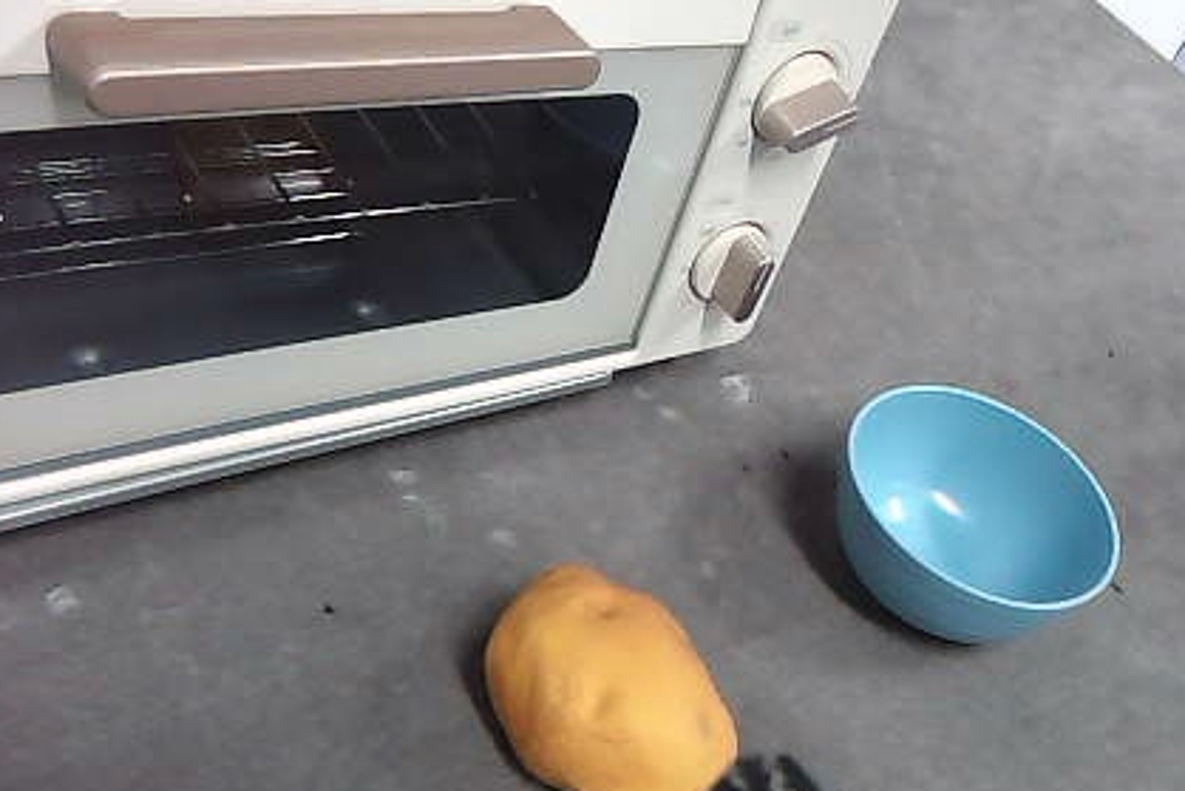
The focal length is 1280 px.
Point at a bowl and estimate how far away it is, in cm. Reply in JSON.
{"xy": [979, 511], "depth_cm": 57.0}
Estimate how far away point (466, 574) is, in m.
0.472
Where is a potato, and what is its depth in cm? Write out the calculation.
Position in the image: (608, 693)
Edges: (530, 774), (679, 626)
Span in pixels = √((679 - 530)² + (774 - 626)²) = 210 px
True span ≈ 6.8 cm
Distance from the camera = focal length · true span / span in pixels = 1280 · 6.8 / 210 = 41.4 cm
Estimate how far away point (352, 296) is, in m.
0.425
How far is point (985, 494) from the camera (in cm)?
56.9
